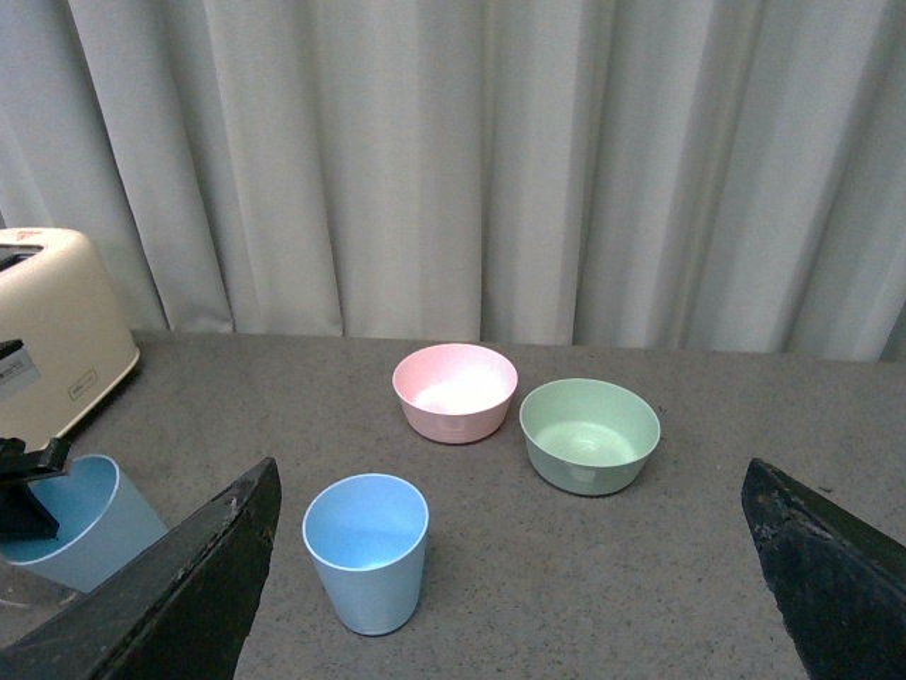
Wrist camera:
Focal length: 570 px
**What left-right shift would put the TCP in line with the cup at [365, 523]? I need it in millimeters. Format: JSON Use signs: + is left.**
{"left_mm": 70}

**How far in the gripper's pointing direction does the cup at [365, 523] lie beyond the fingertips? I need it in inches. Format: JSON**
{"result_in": 8.0}

